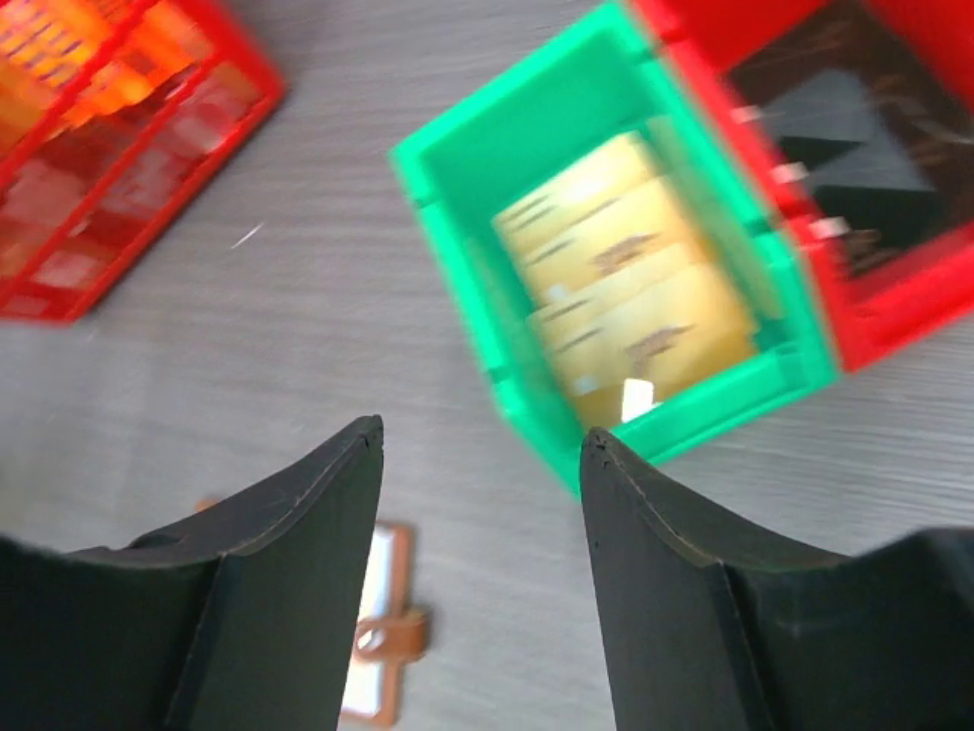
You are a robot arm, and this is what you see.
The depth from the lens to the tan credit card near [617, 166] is 31 centimetres.
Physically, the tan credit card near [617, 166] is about 9 centimetres in length.
